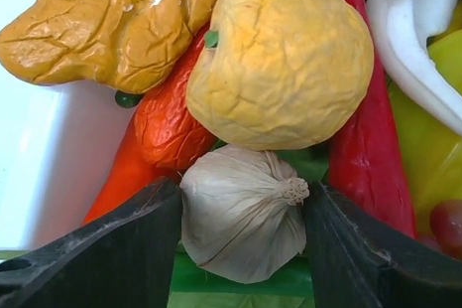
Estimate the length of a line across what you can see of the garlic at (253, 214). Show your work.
Physical size ≈ 3.8 cm
Edge pixels: (184, 210), (300, 218)
Size in the image = √((300 − 184)² + (218 − 210)²) = 116 px
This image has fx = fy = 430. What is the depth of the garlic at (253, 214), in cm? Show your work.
Distance = focal length × physical size / size in the image = 430 × 3.8 / 116 = 14.1 cm
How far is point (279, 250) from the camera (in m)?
0.141
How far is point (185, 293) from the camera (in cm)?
16.7
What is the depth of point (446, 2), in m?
0.184
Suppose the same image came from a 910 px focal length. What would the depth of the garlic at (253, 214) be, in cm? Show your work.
Distance = focal length × physical size / size in the image = 910 × 3.8 / 116 = 29.8 cm
